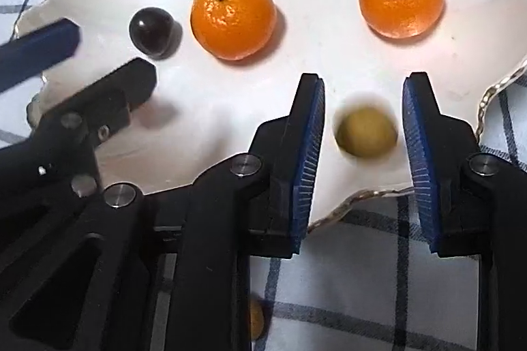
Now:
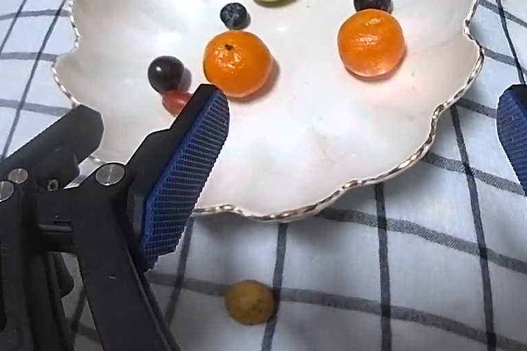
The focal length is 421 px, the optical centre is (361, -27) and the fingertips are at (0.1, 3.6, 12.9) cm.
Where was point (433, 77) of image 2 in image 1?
[480, 43]
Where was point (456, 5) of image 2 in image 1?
out of view
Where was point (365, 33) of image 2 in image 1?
out of view
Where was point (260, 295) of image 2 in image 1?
[253, 309]
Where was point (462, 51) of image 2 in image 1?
[520, 12]
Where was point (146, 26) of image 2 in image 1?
out of view
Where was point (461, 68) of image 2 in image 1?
[519, 35]
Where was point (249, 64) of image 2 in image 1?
[246, 19]
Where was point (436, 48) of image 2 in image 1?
[485, 6]
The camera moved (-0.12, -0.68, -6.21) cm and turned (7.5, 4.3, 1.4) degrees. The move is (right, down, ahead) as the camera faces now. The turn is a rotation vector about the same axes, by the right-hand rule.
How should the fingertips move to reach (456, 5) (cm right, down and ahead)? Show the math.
Same point in image 1: out of view, so can't triangulate
Estimated depth ≈ 26.7 cm
Right of the camera = (x − centre x) × depth / focal length = (456 − 361) × 26.7 / 421 = 6.0 cm
Down from the camera = (y − centre y) × depth / focal length = (5 − (-27)) × 26.7 / 421 = 2.0 cm
From the fingertips = (right, down, depth) − fingertips = (6.0, 2.0, 26.7) − (0.1, 3.6, 12.9) = (5.9, -1.6, 13.8) cm
Is that point where the fingertips would close? no
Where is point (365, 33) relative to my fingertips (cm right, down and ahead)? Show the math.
Same point in image 1: out of view, so can't triangulate
Estimated depth ≈ 27.0 cm
Right of the camera = (x − centre x) × depth / focal length = (365 − 361) × 27.0 / 421 = 0.3 cm
Down from the camera = (y − centre y) × depth / focal length = (33 − (-27)) × 27.0 / 421 = 3.8 cm
From the fingertips = (right, down, depth) − fingertips = (0.3, 3.8, 27.0) − (0.1, 3.6, 12.9) = (0.2, 0.2, 14.1) cm
Is that point where the fingertips would close? no
